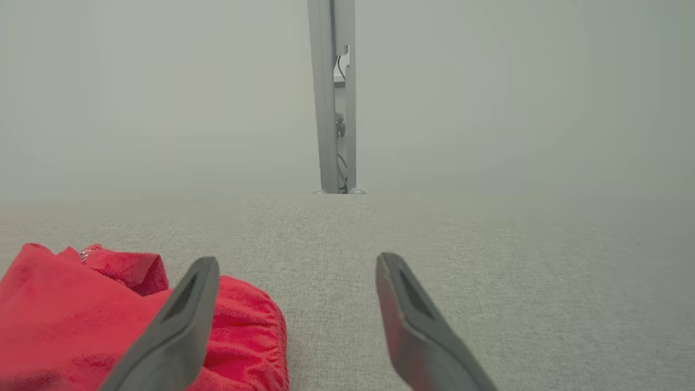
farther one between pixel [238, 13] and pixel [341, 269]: Pixel [238, 13]
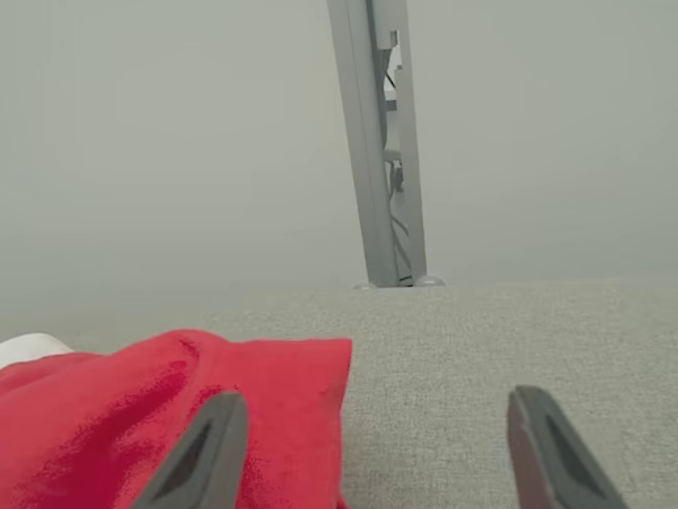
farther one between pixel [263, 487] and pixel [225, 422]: Pixel [263, 487]
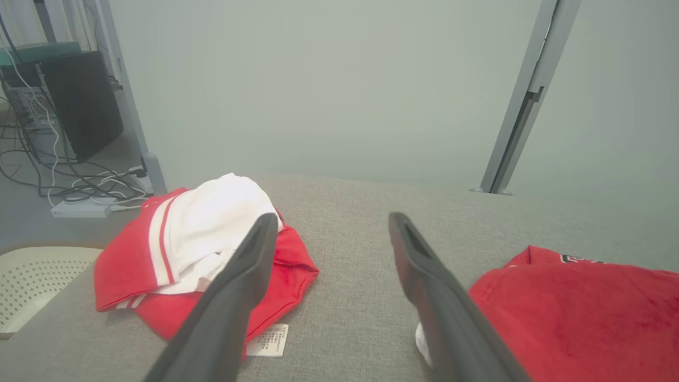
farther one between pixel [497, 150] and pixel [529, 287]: Pixel [497, 150]
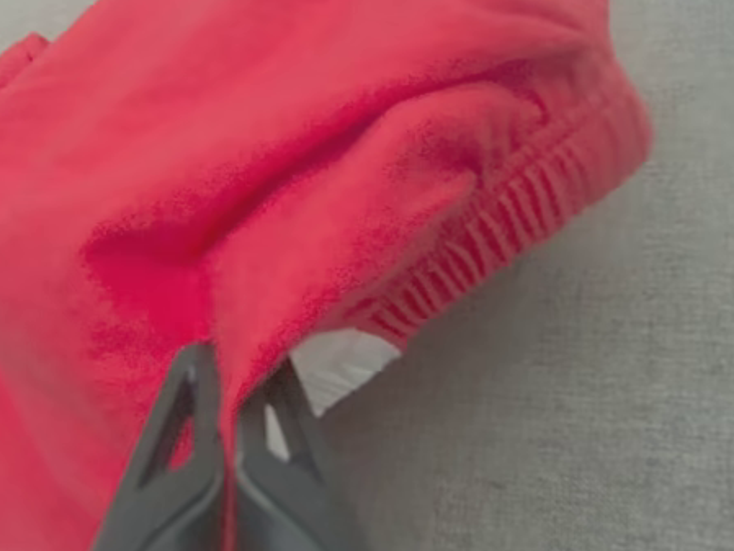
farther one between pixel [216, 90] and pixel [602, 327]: Pixel [602, 327]
